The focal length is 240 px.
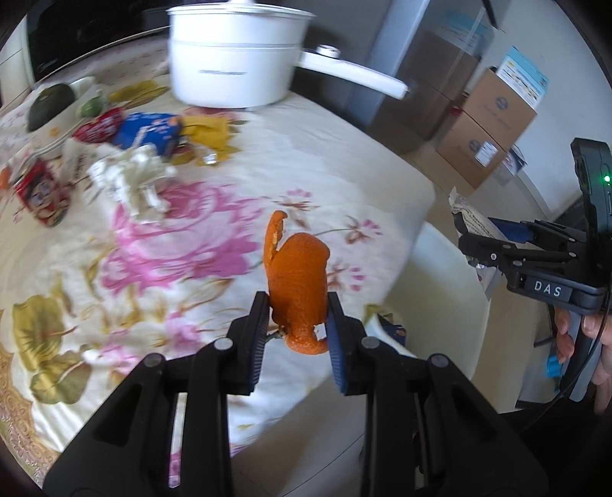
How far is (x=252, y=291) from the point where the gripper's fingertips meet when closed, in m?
0.070

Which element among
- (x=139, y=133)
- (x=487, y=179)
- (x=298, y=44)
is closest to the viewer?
(x=139, y=133)

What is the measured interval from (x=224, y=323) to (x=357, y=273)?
0.424 ft

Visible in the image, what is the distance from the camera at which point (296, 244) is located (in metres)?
0.124

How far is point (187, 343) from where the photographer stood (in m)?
0.159

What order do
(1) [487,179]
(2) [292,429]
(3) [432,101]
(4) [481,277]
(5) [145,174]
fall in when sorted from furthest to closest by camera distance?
1. (1) [487,179]
2. (3) [432,101]
3. (2) [292,429]
4. (5) [145,174]
5. (4) [481,277]

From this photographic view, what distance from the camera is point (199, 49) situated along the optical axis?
21.8cm

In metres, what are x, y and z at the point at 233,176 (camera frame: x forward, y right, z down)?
(0.253, -0.071, -0.073)

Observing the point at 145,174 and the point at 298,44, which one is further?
the point at 298,44

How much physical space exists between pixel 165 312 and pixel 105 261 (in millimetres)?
86

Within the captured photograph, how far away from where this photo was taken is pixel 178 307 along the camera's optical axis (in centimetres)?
17.0

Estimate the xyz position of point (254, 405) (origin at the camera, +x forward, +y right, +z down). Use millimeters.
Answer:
(145, -31, 125)

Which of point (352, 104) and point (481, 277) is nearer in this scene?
point (481, 277)

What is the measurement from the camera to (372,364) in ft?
0.232

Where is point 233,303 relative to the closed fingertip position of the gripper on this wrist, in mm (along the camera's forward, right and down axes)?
(51, -50, 16)

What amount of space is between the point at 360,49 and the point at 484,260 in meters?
0.472

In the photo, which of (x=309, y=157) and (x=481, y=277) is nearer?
(x=481, y=277)

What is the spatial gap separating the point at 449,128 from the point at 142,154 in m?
1.373

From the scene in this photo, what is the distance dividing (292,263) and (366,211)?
178mm

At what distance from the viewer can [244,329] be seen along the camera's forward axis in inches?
3.41

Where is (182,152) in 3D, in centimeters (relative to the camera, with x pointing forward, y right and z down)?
(25.7, -14.2, -11.2)

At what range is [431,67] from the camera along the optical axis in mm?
405

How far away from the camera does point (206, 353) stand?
0.071 meters

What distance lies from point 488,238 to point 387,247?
11.8 centimetres

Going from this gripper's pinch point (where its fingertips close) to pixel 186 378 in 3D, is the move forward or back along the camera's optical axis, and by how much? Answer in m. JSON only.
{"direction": "back", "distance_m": 0.065}

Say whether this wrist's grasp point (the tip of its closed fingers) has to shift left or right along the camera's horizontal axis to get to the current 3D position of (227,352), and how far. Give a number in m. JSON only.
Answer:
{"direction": "left", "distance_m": 0.024}

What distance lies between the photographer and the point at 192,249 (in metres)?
0.198
